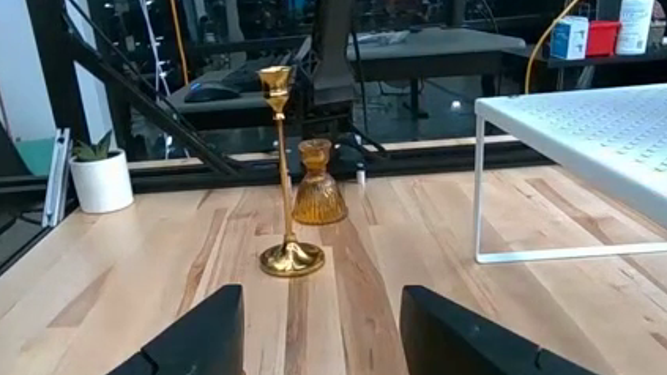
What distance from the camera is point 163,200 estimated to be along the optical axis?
72.4 centimetres

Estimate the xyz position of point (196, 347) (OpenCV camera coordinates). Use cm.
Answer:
(-2.0, 2.3, 7.3)

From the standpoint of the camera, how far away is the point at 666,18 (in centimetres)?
250.7

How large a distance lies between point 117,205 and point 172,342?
2.266 feet

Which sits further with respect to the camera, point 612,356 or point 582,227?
point 582,227

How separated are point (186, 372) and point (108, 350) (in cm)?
38.2

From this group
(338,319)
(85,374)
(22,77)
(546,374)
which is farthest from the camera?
(22,77)

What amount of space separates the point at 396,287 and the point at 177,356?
0.417 meters

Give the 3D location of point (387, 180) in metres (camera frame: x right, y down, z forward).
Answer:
(0.076, -0.009, 0.764)

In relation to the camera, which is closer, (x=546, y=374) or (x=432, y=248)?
(x=546, y=374)

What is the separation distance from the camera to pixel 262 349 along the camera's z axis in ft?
1.290

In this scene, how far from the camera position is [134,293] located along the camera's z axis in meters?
0.481

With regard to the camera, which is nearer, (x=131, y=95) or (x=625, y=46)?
(x=131, y=95)

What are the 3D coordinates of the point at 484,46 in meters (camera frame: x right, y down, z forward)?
(0.324, -0.303, 1.167)

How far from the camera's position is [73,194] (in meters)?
0.726

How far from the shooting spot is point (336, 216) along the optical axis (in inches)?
24.84

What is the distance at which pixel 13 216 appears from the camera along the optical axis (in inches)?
28.74

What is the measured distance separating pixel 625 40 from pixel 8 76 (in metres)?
3.681

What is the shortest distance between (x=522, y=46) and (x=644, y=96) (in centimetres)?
76.7

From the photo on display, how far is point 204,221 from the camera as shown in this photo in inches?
25.40

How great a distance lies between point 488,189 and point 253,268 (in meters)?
0.346

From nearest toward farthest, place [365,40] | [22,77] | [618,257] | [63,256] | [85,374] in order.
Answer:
[85,374] → [618,257] → [63,256] → [365,40] → [22,77]

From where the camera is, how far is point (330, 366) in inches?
14.57
